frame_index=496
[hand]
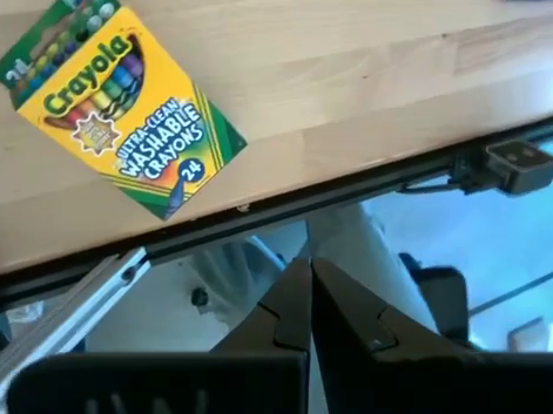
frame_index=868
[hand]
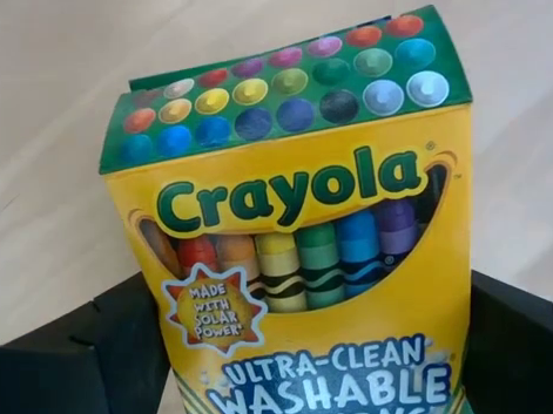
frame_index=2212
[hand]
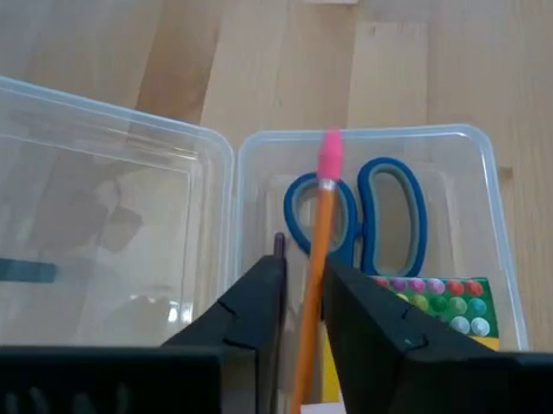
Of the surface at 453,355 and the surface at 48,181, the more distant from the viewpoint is the surface at 48,181.
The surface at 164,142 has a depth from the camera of 24.8 centimetres.
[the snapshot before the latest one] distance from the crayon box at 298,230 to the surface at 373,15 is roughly 9.1 centimetres
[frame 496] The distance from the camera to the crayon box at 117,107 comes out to 19.5 centimetres.
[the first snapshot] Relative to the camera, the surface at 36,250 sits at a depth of 24.3 centimetres.
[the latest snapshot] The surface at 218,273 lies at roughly 21.9 centimetres from the camera.
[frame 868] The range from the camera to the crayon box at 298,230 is 7.2 centimetres.
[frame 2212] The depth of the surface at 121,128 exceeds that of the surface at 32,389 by 22.2 centimetres.
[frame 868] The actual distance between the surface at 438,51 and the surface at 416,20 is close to 0.9 centimetres.
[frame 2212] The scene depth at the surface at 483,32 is 25.2 centimetres.
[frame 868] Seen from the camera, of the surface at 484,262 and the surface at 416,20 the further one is the surface at 484,262.
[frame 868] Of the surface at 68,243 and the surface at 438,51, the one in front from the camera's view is the surface at 438,51.
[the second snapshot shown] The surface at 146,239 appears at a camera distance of 7.4 centimetres.
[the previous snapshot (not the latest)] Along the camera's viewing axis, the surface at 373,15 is 12.6 centimetres out.
